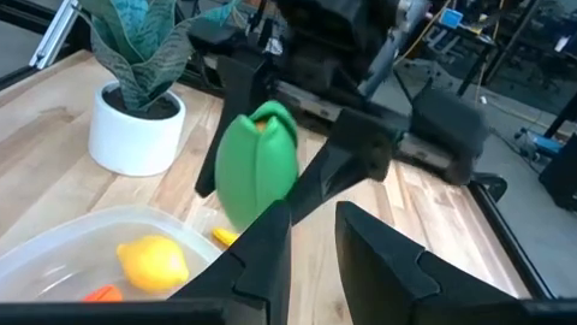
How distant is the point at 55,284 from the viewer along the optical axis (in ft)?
0.962

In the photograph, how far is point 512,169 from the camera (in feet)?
11.037

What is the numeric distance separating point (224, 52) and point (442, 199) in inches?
20.48

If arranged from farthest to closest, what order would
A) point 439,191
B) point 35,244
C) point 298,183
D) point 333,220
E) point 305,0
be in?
point 439,191 > point 333,220 > point 35,244 > point 298,183 > point 305,0

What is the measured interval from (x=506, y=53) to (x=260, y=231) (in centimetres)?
526.0

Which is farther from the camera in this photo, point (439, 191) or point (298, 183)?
point (439, 191)

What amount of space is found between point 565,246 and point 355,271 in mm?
3069

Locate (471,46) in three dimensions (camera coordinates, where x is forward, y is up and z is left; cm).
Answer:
(443.0, 132.3, -208.9)

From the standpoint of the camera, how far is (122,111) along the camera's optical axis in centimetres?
42.2

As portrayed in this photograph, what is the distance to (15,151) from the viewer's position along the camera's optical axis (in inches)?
15.89

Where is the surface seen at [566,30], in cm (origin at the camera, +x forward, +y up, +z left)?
(413.3, 140.6, -297.4)

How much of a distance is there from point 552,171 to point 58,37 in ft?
12.129

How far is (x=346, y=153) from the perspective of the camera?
0.210 meters

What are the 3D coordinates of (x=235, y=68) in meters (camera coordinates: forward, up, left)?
(0.227, 0.055, 0.031)

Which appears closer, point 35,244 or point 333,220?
point 35,244

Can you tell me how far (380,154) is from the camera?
21.1 cm

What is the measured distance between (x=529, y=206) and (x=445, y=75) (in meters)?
2.238

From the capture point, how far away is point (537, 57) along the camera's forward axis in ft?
14.393

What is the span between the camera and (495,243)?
58.9 cm

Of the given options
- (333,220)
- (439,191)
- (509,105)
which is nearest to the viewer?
(333,220)

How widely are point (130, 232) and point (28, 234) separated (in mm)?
91

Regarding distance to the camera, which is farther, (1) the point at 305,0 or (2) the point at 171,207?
(2) the point at 171,207

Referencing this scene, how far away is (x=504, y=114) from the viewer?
464.0cm
